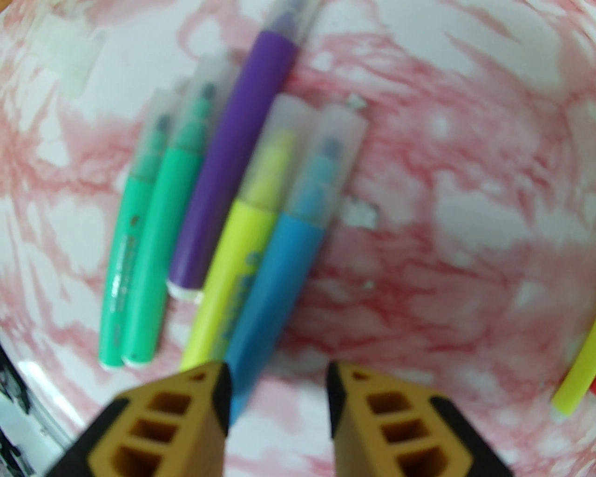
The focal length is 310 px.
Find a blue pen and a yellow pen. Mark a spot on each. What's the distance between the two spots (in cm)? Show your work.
Blue pen: at (334, 148), depth: about 8.9 cm
Yellow pen: at (253, 214), depth: about 9.5 cm
Offset in the image plane: about 3.1 cm
Depth offset = 9.5 - 8.9 = 0.6 cm
Total distance = sqrt(offset in the image plane^2 + depth offset^2) = sqrt(3.1^2 + 0.6^2) = 3.2 cm
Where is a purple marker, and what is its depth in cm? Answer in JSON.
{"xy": [272, 57], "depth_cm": 9.0}
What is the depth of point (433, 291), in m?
0.091
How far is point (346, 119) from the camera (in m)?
0.088
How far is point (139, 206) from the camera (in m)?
0.109
